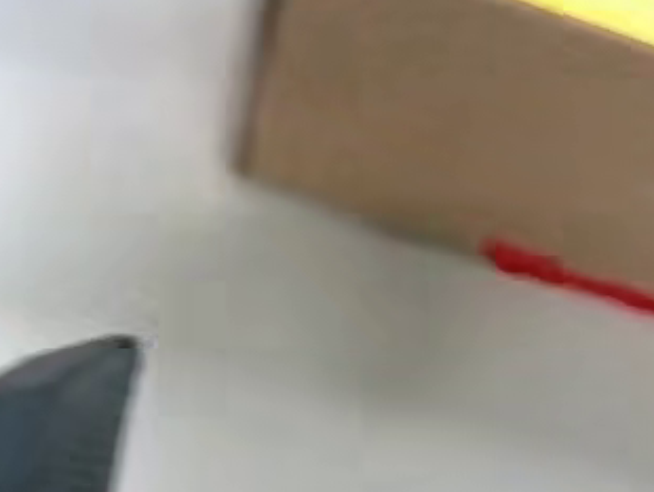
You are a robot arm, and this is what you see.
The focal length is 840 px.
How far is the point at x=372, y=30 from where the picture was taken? 0.147 meters or so.
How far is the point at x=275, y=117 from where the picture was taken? 0.167 meters or so.
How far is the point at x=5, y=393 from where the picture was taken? 0.074 meters or so.
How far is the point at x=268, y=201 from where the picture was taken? 0.178 meters or so.
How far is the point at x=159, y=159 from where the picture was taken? 0.181 meters or so.
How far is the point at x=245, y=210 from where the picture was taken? 0.176 meters or so.
